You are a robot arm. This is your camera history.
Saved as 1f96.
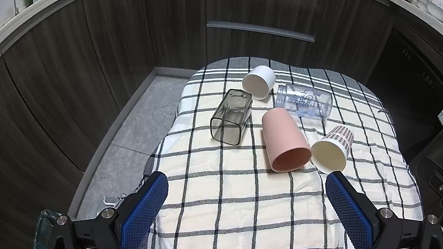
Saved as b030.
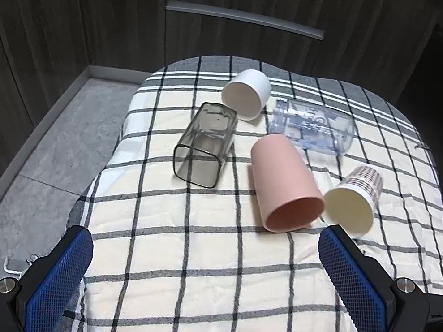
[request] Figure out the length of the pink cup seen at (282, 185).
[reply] approx. 12.3 centimetres
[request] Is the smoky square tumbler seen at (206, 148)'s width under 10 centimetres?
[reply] yes
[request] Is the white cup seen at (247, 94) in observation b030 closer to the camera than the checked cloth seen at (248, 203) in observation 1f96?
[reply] no
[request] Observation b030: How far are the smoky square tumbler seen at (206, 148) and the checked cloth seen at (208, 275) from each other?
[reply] approx. 14.0 centimetres
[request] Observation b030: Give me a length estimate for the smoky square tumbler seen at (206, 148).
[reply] approx. 11.0 centimetres
